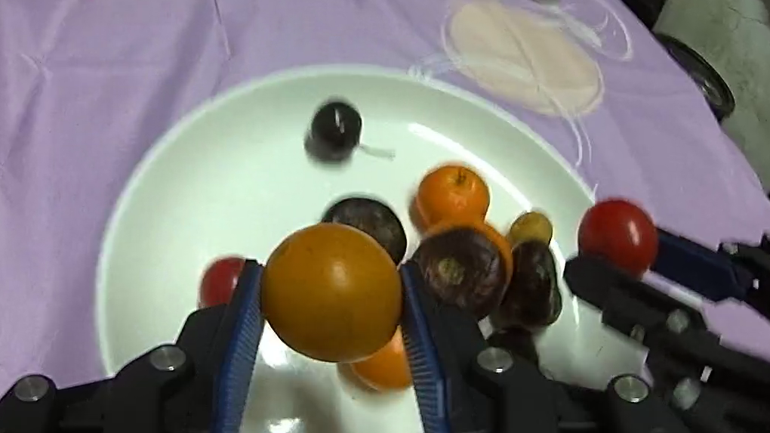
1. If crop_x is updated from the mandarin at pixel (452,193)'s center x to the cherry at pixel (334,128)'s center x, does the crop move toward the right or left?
Left.
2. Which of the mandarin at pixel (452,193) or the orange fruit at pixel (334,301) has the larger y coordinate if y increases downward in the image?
The orange fruit.
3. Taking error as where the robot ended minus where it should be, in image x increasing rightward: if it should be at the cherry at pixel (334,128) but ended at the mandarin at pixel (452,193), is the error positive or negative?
Positive.
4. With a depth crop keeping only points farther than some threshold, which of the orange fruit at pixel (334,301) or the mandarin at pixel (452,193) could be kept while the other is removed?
The mandarin.
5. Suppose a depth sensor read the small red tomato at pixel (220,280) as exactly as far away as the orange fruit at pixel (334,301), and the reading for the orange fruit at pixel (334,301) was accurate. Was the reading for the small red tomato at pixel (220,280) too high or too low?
Too low.
